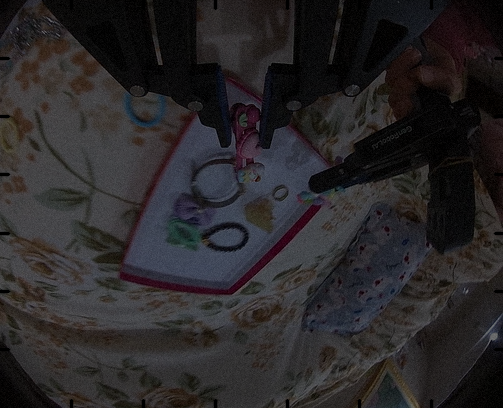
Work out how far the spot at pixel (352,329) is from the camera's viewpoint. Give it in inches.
about 21.0 inches
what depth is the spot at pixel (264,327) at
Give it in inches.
about 19.2 inches
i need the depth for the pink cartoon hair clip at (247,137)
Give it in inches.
about 4.4 inches
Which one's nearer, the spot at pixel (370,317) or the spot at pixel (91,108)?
the spot at pixel (91,108)
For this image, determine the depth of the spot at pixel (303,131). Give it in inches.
about 8.7 inches
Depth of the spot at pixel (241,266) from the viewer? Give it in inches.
about 13.1 inches
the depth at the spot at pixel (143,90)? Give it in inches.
about 2.6 inches
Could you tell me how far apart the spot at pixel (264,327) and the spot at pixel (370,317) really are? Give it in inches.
about 16.0 inches
